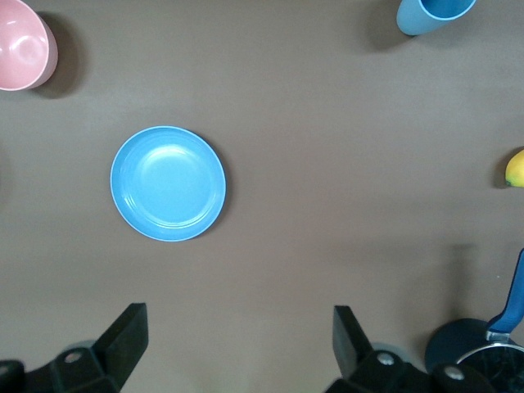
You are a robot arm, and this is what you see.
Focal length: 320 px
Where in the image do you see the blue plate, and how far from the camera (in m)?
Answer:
column 168, row 184, 0.558 m
